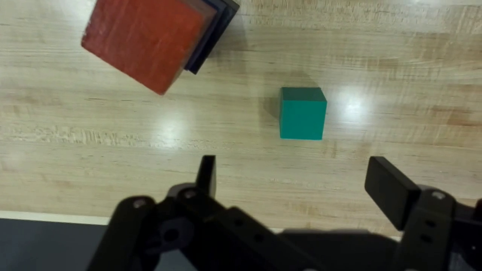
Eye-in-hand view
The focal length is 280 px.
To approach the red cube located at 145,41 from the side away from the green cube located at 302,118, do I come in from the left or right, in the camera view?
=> left
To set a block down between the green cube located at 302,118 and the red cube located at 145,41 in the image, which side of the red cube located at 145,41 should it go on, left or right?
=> right
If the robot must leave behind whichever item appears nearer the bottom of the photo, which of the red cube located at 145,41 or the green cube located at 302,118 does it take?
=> the red cube
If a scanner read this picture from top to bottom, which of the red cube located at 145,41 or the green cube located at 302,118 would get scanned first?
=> the red cube
